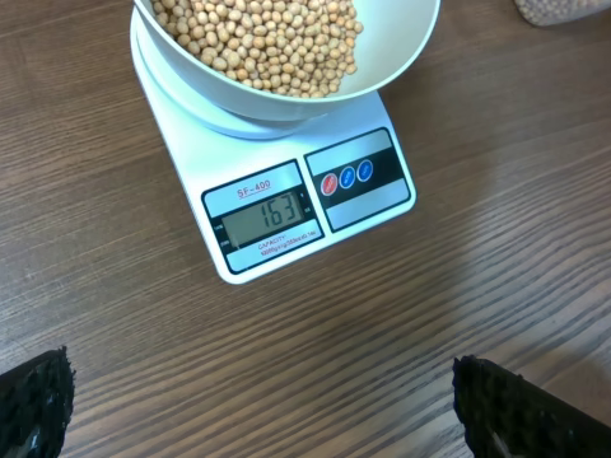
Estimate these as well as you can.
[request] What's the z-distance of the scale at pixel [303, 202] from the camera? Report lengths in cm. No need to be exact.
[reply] Around 27 centimetres.
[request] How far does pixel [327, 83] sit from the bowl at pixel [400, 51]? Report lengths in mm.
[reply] They're about 49 millimetres apart.
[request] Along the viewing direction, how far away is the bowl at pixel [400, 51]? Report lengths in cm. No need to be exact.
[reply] It's about 23 centimetres away.
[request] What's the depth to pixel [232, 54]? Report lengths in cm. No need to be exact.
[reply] Somewhere near 23 centimetres.
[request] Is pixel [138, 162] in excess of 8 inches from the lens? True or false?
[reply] True.
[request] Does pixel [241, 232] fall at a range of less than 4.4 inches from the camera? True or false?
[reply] False.
